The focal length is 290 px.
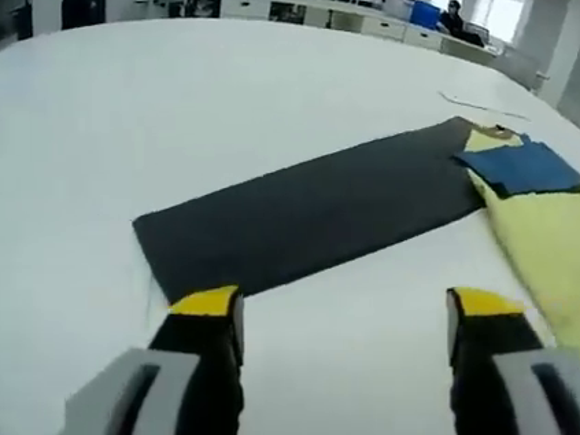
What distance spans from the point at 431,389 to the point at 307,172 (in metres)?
0.209

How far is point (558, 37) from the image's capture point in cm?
201.2

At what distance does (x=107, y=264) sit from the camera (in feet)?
0.574

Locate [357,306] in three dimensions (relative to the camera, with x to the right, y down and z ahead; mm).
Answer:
(41, 58, 177)

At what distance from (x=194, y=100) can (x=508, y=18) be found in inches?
237.64

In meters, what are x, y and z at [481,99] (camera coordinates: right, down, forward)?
(0.460, -0.275, 0.542)

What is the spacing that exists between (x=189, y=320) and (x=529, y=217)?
0.336 metres

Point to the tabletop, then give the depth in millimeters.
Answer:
(96,121), 295 millimeters

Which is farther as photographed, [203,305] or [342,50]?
[342,50]

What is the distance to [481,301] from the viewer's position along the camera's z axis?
0.095 metres

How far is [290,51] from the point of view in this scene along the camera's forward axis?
0.575 metres

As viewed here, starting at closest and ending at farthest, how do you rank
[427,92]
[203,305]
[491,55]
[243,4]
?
[203,305]
[427,92]
[243,4]
[491,55]

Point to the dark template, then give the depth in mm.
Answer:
(307, 212), 232 mm

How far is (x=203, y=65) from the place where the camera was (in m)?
0.455

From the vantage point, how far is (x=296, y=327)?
16.6cm

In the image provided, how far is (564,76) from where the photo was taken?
2381 mm

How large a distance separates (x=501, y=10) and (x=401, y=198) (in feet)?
20.243

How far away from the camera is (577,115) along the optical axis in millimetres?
2686

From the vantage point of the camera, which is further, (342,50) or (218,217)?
(342,50)
